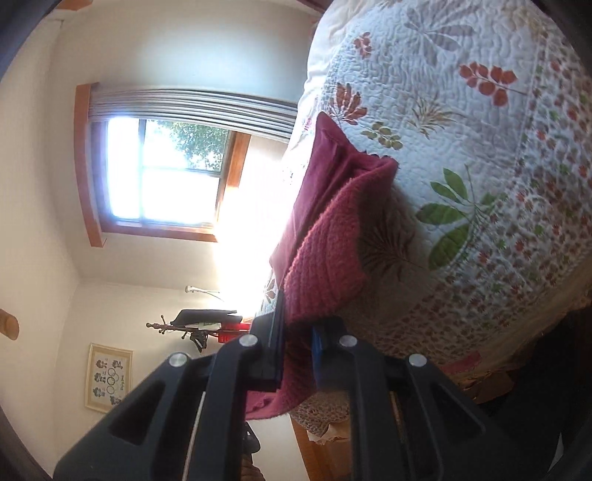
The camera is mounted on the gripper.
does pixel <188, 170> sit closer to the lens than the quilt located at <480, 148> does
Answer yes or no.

no

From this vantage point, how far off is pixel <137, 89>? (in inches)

49.5 in.

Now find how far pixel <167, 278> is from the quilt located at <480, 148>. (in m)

The distance is about 3.294 m.

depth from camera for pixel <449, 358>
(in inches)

I'd estimate 9.7 in.

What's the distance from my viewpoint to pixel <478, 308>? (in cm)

Looks like 19.6 cm.

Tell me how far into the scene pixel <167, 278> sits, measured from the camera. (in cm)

That's 275.4 cm.

